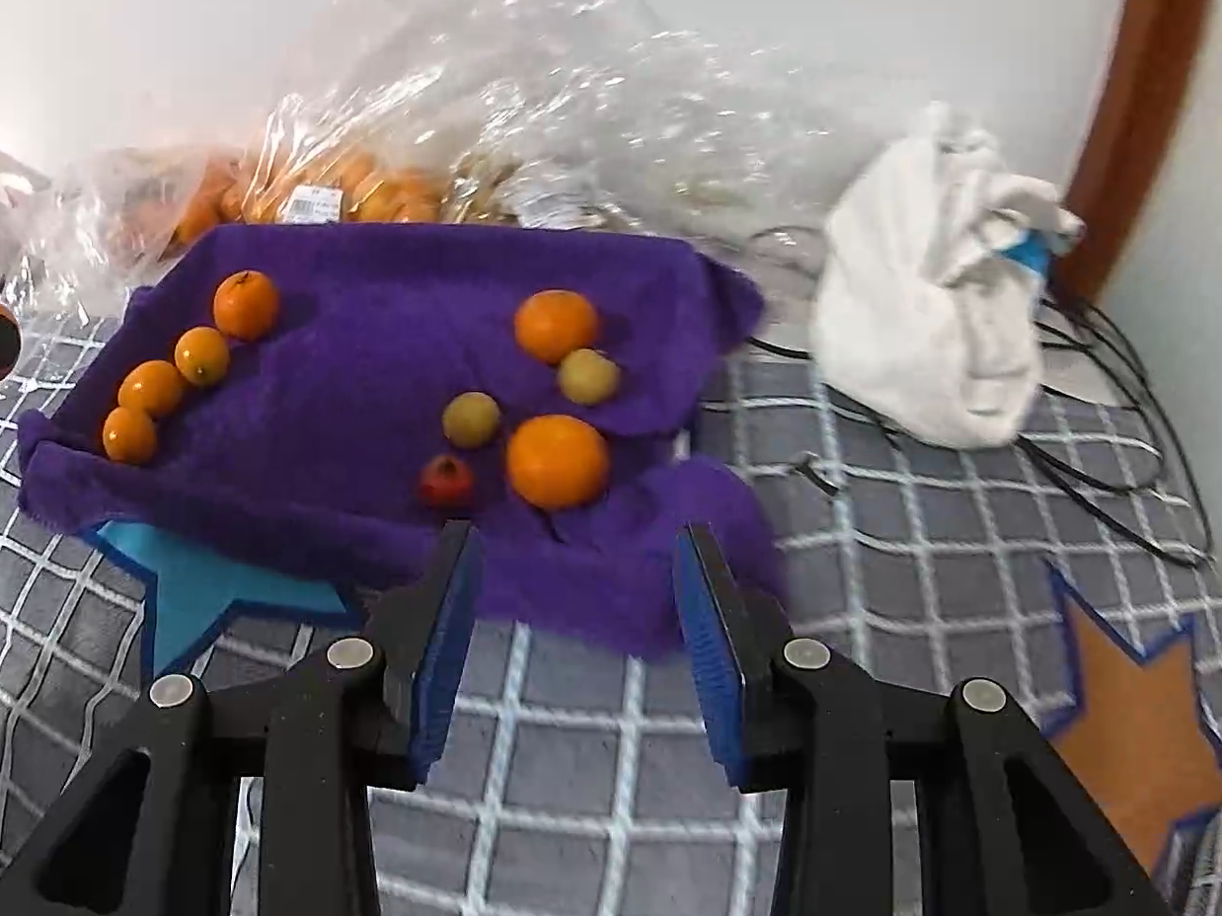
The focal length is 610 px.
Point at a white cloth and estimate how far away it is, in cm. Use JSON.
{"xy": [924, 311], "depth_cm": 24.7}
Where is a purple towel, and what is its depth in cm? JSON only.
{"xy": [288, 467], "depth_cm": 26.2}
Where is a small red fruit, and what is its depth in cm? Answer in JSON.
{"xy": [447, 476], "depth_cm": 23.9}
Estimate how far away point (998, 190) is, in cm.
24.9
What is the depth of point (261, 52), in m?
0.400
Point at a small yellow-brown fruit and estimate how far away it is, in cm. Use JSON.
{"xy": [590, 377], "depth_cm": 27.7}
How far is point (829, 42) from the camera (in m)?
0.368
